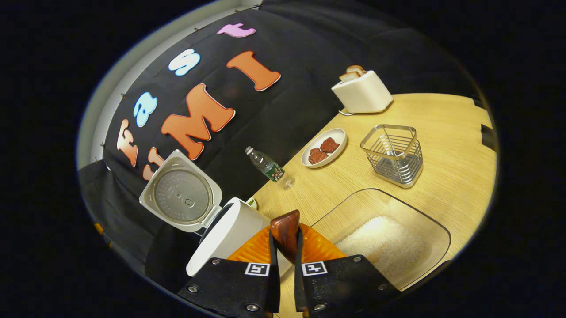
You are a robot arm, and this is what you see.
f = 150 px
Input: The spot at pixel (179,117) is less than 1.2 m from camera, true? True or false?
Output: true
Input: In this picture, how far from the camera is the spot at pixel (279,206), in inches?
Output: roughly 18.8 in
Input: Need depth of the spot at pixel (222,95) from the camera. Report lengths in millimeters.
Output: roughly 565 mm
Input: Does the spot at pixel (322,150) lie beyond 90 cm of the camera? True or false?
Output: false
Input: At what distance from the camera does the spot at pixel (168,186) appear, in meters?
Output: roughly 0.303 m
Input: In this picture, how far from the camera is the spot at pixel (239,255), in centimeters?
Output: roughly 7.6 cm
